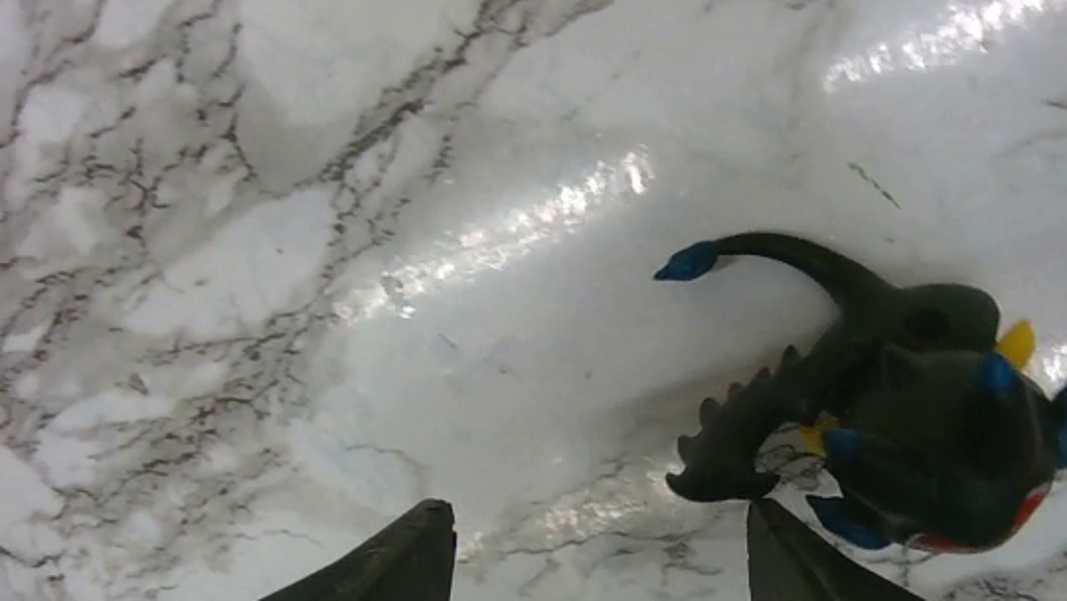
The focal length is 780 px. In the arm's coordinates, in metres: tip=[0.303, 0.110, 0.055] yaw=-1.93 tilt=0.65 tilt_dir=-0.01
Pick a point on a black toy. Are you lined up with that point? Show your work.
Black toy: pixel (947, 447)
Spot straight below the gripper: (648, 453)
Gap right in the image: about 0.059 m
Gap up in the image: about 0.023 m
Image right, in the arm's axes = (cos(yaw), sin(yaw)) = (cos(-1.93), sin(-1.93)) = (-0.352, -0.936)
Image up, in the arm's axes = (-sin(yaw), cos(yaw)) = (0.936, -0.352)
Move = gap right * image right + gap up * image up = 0.059 * (-0.352, -0.936) + 0.023 * (0.936, -0.352) = (0.001, -0.063) m
New position = tip + move = (0.303, 0.110) + (0.001, -0.063) = (0.304, 0.047) m
Distance to move = sqrt(0.001^2 + (-0.063)^2) = 0.063 m
Lined up (within 0.02 m)? 0.063 >= 0.02, so no
